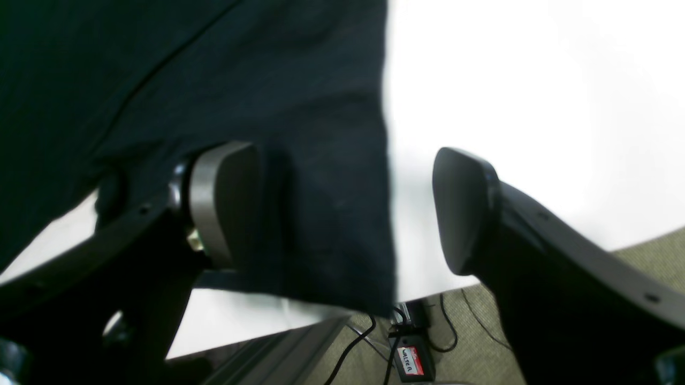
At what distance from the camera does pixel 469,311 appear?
824 millimeters.
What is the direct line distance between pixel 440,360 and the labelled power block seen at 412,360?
107 millimeters.
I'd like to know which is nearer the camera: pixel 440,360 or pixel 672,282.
Pixel 672,282.
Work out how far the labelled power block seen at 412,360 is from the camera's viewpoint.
819 millimeters.
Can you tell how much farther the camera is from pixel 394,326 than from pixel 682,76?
756 millimeters.
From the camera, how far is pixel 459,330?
837 millimeters.
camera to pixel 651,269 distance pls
677 millimeters.
